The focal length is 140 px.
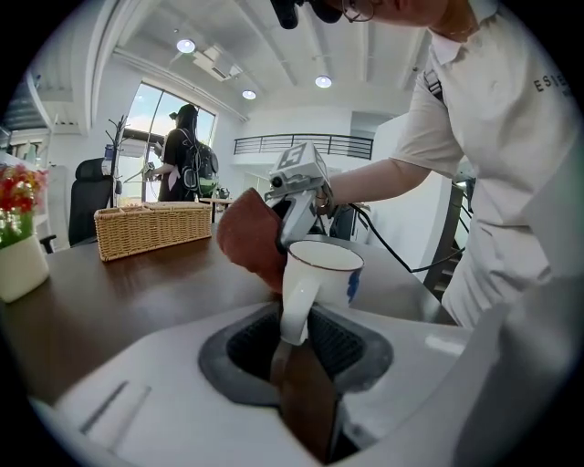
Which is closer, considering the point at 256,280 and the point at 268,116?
the point at 256,280

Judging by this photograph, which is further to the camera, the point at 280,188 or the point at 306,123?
the point at 306,123

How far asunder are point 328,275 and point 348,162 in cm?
533.7

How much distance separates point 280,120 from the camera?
192.11 inches

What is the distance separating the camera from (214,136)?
4.837 m

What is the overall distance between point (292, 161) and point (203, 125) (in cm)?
713.2

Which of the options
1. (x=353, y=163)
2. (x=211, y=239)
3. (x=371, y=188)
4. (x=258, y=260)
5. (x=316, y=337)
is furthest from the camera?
(x=353, y=163)

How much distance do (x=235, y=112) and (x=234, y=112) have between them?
0.187 feet

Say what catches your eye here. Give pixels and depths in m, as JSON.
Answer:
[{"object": "mug", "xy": [319, 278], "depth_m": 0.109}, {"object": "cloth", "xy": [253, 240], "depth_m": 0.138}]

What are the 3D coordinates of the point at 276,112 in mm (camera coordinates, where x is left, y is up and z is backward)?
(686, 5224, -4825)

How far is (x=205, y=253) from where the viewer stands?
294mm

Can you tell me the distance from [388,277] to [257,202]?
1.187ft

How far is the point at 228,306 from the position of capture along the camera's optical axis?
16.0cm

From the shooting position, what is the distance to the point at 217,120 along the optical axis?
4609mm

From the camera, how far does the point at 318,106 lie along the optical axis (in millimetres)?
4207

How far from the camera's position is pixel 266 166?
5.875 metres

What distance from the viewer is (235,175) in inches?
254.01

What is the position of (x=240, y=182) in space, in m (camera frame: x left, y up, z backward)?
(2.769, 2.642, -6.785)
